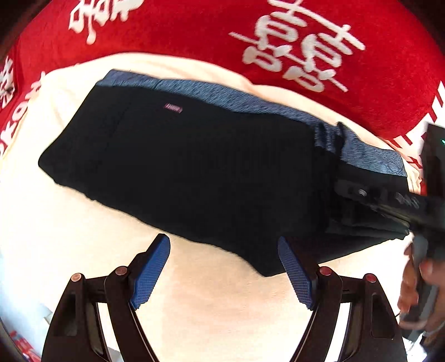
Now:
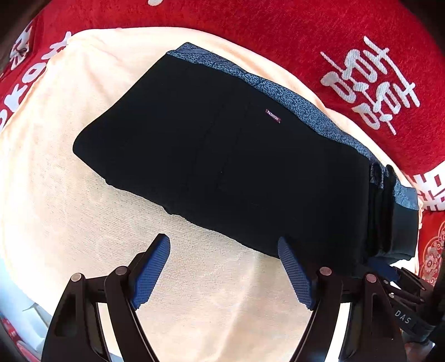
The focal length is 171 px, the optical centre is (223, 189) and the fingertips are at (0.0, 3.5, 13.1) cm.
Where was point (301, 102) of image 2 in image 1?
[203, 86]
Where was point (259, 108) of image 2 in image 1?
[158, 105]
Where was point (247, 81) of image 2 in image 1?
[145, 86]
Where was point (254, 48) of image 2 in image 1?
[171, 52]
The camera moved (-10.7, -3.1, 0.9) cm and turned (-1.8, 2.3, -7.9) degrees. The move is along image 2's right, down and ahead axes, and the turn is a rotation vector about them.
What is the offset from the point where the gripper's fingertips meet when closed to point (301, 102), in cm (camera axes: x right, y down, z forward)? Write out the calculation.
In image 1: (203, 86)
Lens distortion: too large to triangulate
Depth by eye ≈ 17.1 cm
Right of the camera ≈ 9.4 cm
Down from the camera ≈ -10.5 cm
Offset = (right, down, depth) - fingertips = (9.4, -10.5, 17.1) - (0.0, 3.5, 13.1) = (9.4, -14.0, 4.0) cm
Between the fingers? no
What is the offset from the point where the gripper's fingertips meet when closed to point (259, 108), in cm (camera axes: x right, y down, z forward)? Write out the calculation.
In image 1: (158, 105)
Lens distortion: too large to triangulate
Depth by eye ≈ 15.7 cm
Right of the camera ≈ 3.7 cm
Down from the camera ≈ -8.2 cm
Offset = (right, down, depth) - fingertips = (3.7, -8.2, 15.7) - (0.0, 3.5, 13.1) = (3.7, -11.7, 2.6) cm
Between the fingers? no
